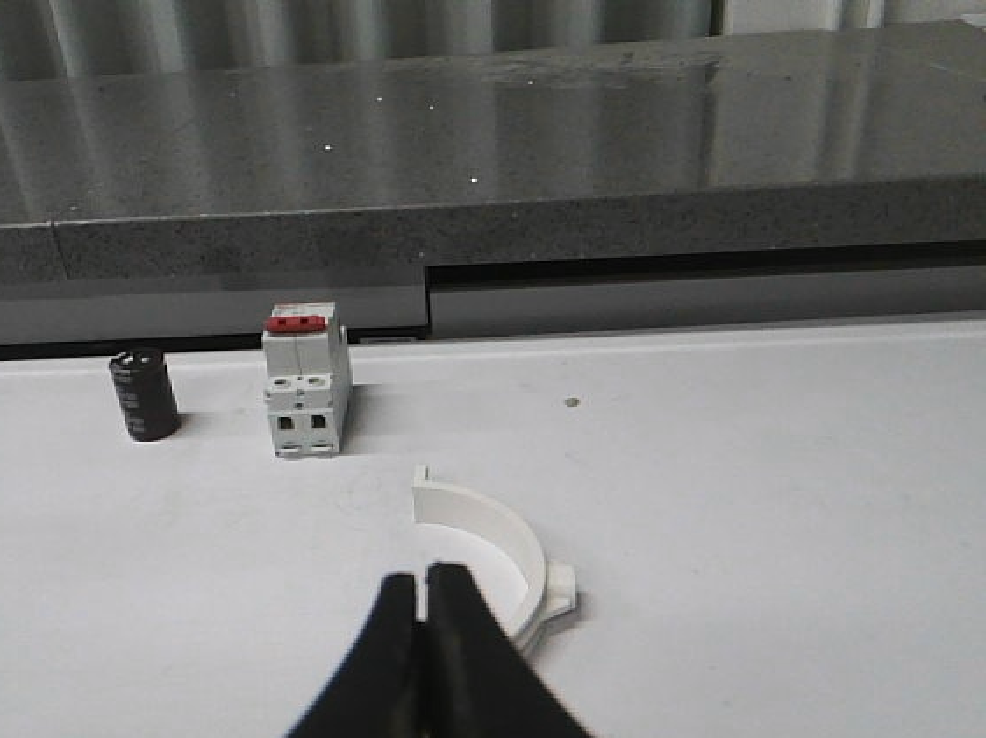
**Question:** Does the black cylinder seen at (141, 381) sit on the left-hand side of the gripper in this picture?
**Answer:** Yes

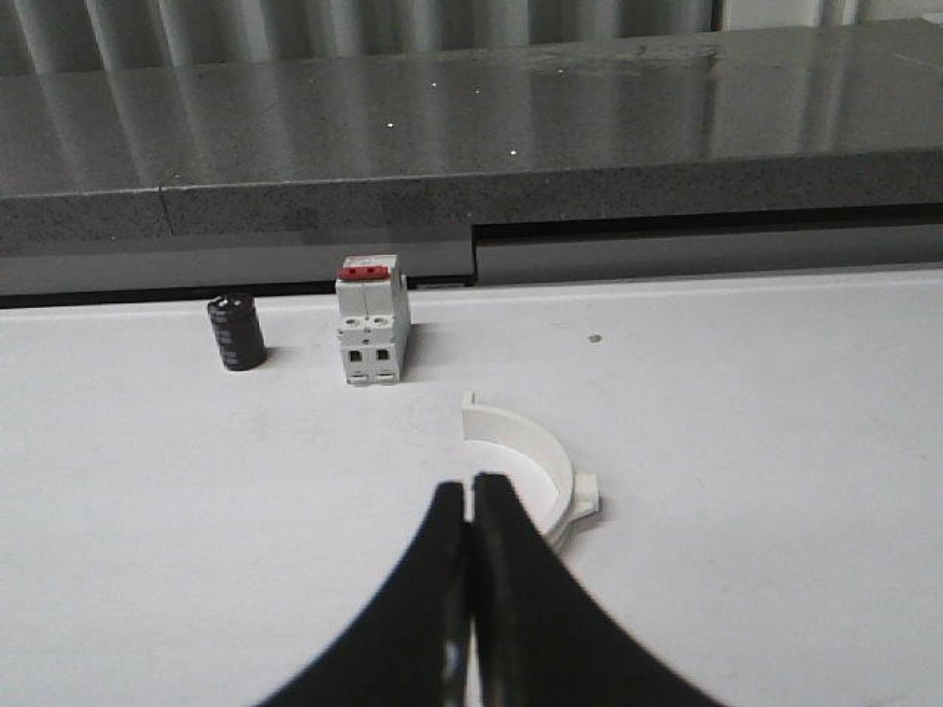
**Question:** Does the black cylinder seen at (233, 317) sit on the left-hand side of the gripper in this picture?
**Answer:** Yes

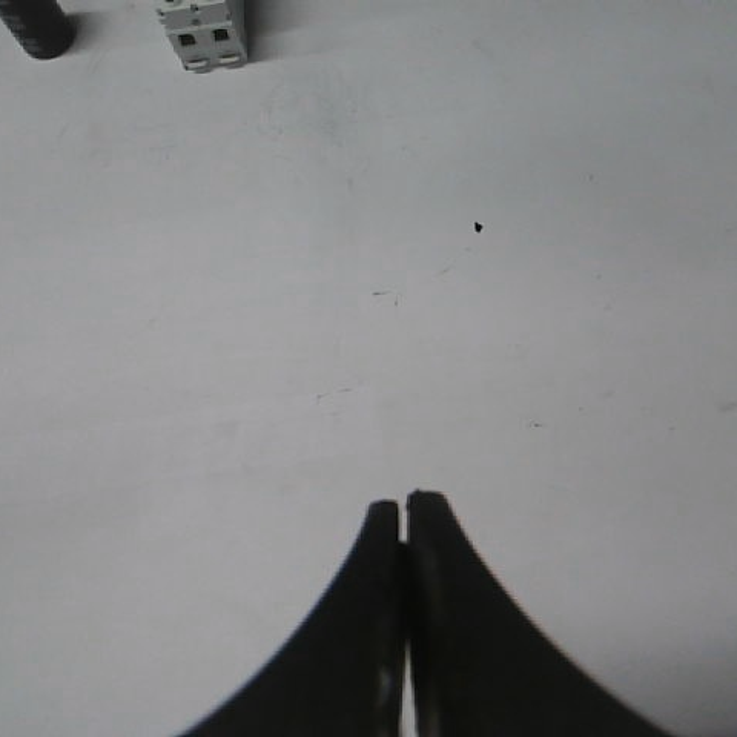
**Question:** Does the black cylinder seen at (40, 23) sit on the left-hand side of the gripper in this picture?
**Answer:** Yes

